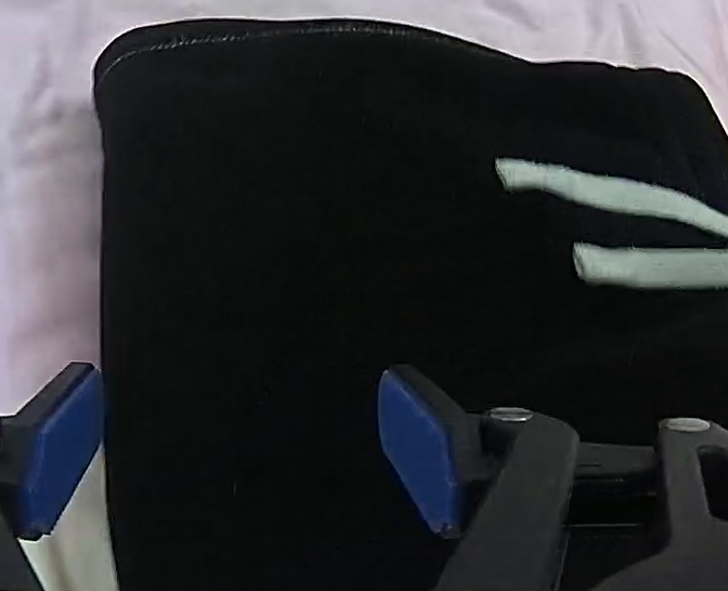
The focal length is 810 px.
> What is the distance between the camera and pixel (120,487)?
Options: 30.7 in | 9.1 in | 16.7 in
9.1 in
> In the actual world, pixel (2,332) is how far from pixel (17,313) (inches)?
0.4 in
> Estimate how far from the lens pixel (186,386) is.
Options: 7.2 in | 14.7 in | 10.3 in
10.3 in
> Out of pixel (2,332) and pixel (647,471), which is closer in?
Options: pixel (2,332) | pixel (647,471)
pixel (647,471)
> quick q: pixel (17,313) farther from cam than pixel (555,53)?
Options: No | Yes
No
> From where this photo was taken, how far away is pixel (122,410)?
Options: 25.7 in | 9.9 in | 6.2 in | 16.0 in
9.9 in
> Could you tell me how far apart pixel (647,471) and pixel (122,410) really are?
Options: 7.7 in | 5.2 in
7.7 in
